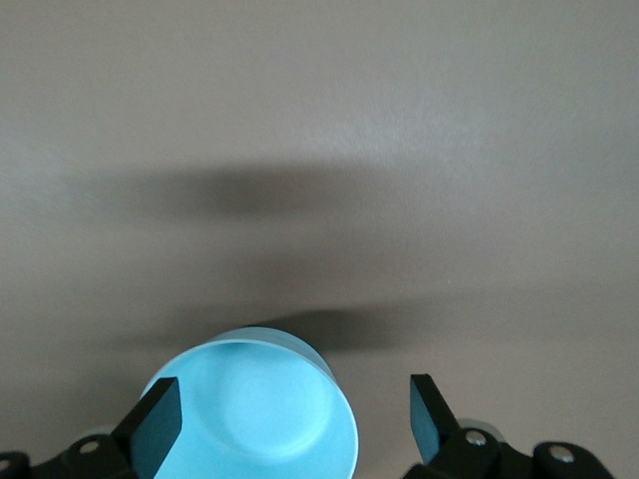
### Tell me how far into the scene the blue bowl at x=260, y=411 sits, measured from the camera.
Around 25.0 cm

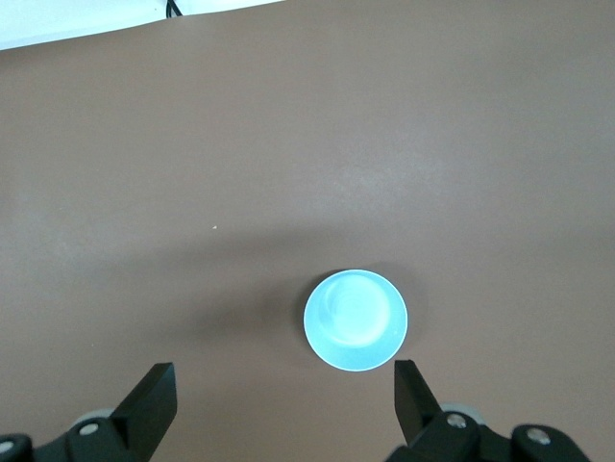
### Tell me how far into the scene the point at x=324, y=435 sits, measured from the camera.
Around 48.1 cm

